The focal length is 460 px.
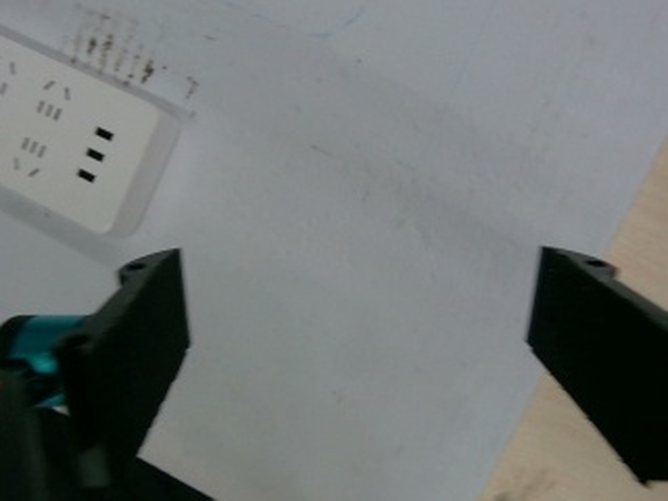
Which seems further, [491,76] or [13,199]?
[13,199]

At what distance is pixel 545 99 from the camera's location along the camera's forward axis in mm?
274

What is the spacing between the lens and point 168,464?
0.967 feet

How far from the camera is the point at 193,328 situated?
293 mm

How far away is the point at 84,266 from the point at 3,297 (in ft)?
0.218

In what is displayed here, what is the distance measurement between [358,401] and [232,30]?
251 millimetres

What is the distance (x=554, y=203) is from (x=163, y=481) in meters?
0.303

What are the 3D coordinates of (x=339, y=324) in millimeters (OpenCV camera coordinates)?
(3, 46, 285)

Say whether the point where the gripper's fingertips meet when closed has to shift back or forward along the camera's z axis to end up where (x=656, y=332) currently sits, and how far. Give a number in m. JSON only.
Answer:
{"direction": "back", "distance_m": 0.038}

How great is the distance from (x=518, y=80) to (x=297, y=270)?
17.6 cm

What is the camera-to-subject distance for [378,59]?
11.10 inches

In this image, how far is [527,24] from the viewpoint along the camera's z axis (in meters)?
0.275

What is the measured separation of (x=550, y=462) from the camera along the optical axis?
291 mm

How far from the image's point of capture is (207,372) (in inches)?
11.50

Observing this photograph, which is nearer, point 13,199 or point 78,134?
point 78,134

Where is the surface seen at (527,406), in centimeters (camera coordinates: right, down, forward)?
(11.4, 9.3, 27.5)

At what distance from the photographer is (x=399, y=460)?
0.282 meters

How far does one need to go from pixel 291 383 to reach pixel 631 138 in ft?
0.820

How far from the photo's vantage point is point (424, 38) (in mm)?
280

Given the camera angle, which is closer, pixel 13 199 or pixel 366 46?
pixel 366 46

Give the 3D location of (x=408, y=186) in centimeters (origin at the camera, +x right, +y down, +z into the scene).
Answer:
(4.5, -3.9, 28.1)

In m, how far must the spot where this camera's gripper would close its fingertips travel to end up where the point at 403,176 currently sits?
0.180

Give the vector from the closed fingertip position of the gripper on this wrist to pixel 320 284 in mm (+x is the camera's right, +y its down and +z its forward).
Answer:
(-12, 15, 173)

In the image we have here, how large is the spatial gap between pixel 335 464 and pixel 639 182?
248mm

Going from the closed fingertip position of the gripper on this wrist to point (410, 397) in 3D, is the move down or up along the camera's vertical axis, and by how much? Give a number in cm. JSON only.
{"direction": "down", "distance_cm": 8.4}
